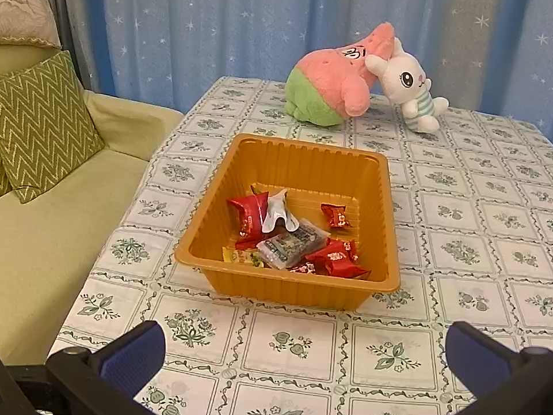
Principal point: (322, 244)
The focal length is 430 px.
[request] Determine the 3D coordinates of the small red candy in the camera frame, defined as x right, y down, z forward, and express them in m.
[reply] (0.039, -0.006, 0.550)
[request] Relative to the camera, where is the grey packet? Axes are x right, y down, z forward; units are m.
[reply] (-0.015, 0.028, 0.485)
